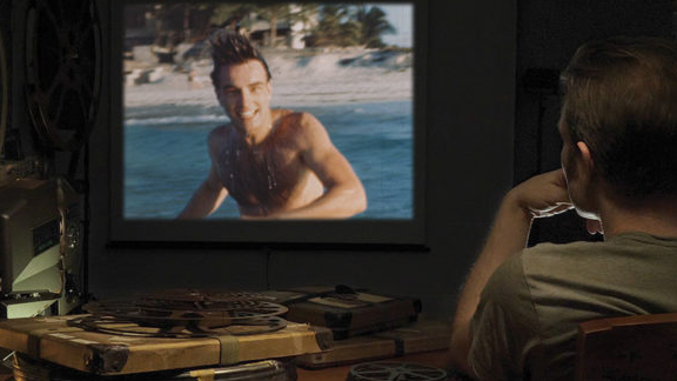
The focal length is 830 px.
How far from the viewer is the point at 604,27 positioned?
13.1ft

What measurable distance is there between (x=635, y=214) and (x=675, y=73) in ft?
0.64

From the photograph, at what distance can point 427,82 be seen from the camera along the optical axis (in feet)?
13.1

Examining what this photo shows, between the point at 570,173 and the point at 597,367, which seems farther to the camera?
the point at 570,173

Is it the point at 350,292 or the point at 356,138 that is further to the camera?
the point at 356,138

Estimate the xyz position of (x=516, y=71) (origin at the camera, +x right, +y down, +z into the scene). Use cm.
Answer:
(85, -57, 399)

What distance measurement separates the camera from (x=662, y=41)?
1162 mm

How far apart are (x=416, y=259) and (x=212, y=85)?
132cm

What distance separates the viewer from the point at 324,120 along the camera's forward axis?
409 centimetres

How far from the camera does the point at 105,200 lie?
409 cm

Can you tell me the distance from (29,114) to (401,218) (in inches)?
99.4

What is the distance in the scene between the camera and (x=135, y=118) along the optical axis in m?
4.11

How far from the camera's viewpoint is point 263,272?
4.04m

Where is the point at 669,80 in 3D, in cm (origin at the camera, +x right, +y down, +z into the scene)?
(43, -14, 110)

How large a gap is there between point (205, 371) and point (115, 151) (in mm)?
3287

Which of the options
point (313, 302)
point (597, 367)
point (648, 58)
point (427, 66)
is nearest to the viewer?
point (597, 367)

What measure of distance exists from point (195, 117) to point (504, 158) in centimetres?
152

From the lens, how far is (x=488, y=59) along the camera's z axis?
396 centimetres

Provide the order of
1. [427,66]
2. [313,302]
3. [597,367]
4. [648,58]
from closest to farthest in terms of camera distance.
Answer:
[597,367]
[648,58]
[313,302]
[427,66]

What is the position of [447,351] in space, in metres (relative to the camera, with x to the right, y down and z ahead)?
(0.20, 0.29, 1.53)

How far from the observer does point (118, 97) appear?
13.4 feet

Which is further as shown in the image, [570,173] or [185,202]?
[185,202]

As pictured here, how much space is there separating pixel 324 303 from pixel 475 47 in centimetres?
266
